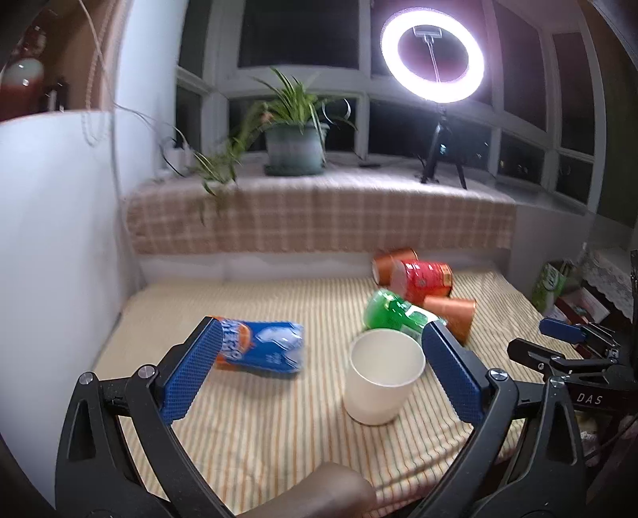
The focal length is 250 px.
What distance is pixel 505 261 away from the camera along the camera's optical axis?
56.9 cm

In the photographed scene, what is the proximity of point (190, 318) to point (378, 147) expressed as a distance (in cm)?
112.2

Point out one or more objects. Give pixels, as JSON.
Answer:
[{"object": "white paper cup", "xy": [378, 379]}]

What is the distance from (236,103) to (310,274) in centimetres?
96.5

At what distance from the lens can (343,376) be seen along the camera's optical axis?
291 mm

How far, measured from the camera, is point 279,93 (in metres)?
0.463

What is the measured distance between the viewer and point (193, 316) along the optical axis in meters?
0.377

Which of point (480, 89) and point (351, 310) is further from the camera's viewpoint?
point (480, 89)

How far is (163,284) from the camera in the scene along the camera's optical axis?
0.458 meters

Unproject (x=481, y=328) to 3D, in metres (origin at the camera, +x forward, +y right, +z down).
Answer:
(0.355, 0.290, 0.137)

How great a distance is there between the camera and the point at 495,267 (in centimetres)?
56.2

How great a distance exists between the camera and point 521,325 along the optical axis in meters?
0.341

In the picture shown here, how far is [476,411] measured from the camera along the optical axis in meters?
0.055

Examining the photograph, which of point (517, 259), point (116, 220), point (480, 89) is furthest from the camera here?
point (480, 89)

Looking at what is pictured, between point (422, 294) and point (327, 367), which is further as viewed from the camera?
point (422, 294)

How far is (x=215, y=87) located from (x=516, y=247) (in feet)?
4.394

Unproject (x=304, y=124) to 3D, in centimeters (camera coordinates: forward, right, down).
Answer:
(46.1, -3.1, -26.5)

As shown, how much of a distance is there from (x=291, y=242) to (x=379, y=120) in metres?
0.939
